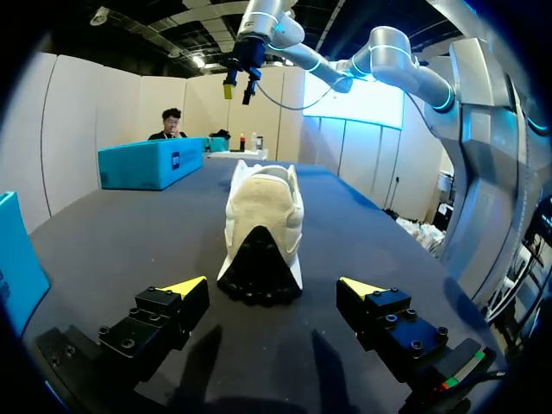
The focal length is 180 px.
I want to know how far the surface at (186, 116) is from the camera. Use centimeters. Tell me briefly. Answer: The surface at (186, 116) appears at a camera distance of 235.2 cm.
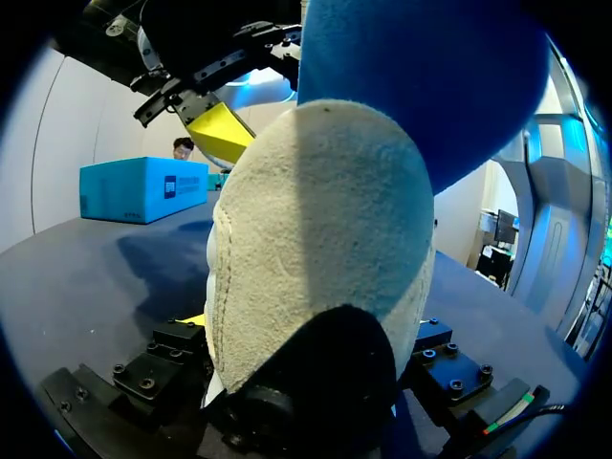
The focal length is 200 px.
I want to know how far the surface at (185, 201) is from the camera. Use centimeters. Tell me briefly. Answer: The surface at (185, 201) appears at a camera distance of 50.7 cm.
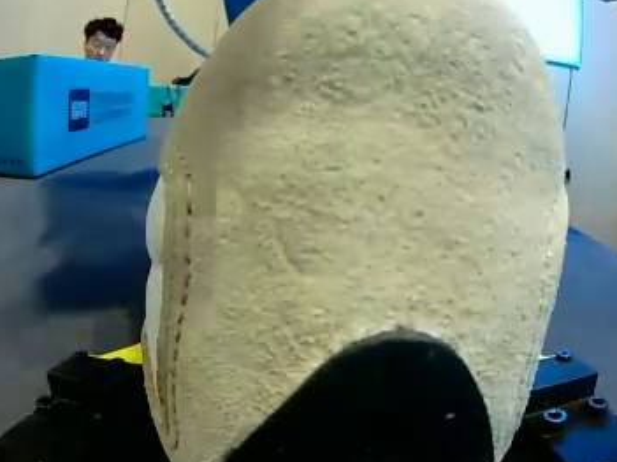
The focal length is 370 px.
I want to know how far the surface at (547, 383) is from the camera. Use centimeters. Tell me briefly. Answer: The surface at (547, 383) appears at a camera distance of 6.7 cm.
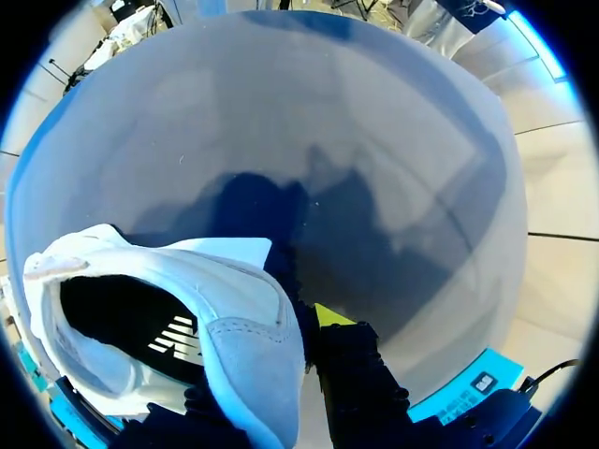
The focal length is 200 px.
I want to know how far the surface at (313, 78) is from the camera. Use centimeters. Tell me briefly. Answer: The surface at (313, 78) appears at a camera distance of 14.8 cm.
